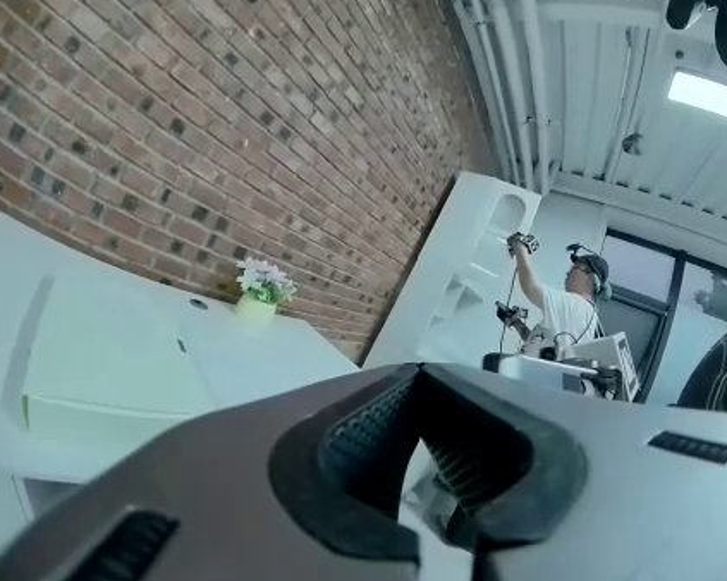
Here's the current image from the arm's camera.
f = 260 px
Find the distance between the spot at pixel (616, 246) and the camera.
Around 1879 mm.
distance from camera to the spot at pixel (263, 351)?
Around 735 mm.
From the viewpoint of this shot, is the spot at pixel (549, 61) under 3000 mm away?
Yes.
What's the depth to the spot at pixel (609, 203)?
Around 1719 mm.
Estimate the camera's range to the spot at pixel (323, 299).
Around 1236 mm.
Can you tell how far the spot at pixel (267, 275) is from the camera?
Around 841 mm.
